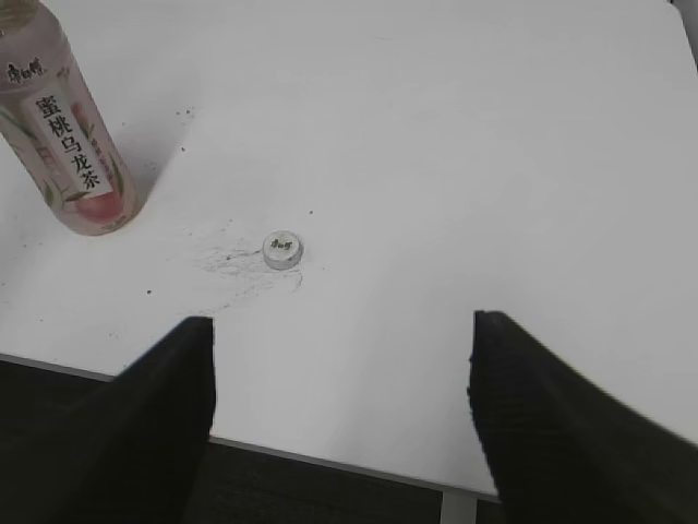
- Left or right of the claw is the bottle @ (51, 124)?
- Left.
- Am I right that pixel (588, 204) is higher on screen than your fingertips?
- Yes.
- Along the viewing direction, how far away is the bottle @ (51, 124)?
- About 0.343 m.
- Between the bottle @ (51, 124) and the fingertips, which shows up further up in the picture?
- The bottle @ (51, 124).
